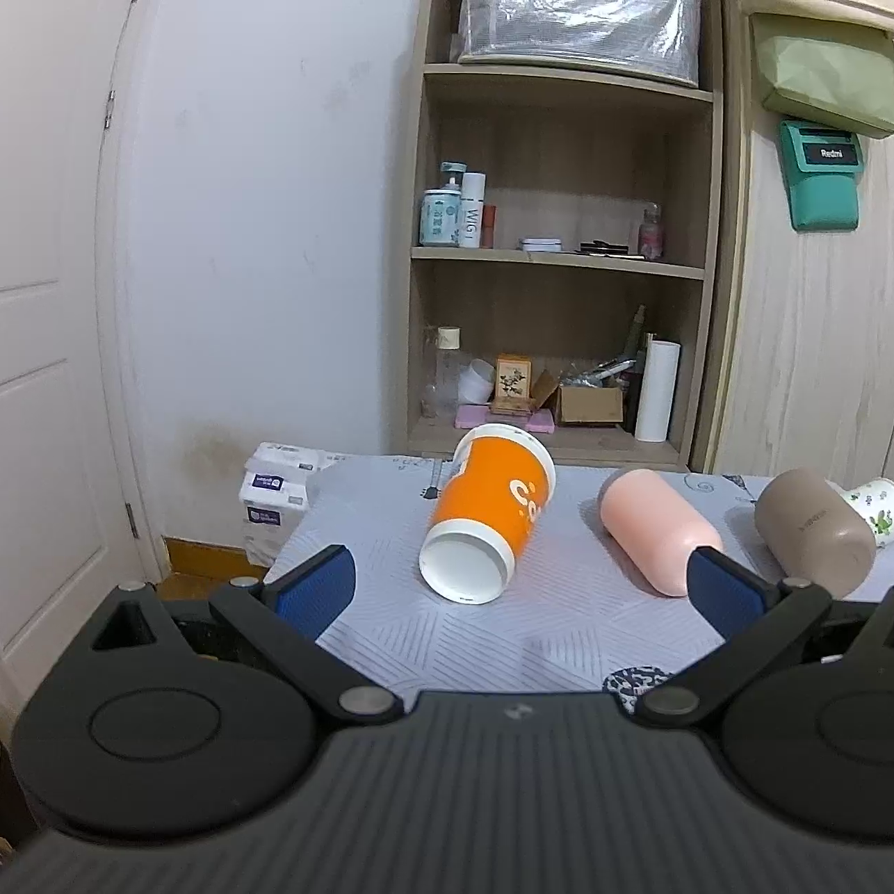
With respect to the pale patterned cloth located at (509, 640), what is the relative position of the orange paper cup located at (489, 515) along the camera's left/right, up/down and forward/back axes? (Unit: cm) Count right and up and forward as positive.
-1.3, +7.3, +2.9
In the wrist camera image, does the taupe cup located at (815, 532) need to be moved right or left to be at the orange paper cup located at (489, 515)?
left
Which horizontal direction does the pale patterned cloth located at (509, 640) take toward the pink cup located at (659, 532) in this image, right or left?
right
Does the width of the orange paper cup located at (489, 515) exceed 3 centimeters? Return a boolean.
true
